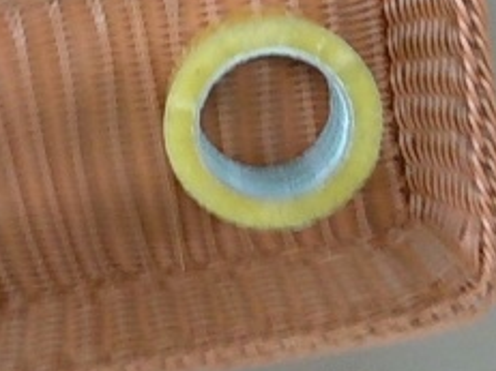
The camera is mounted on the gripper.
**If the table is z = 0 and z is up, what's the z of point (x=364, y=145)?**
5.4 cm

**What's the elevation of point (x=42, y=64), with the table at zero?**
0.0 cm

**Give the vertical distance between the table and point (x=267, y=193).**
4.2 cm

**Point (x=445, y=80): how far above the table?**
4.5 cm

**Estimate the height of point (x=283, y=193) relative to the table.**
4.3 cm

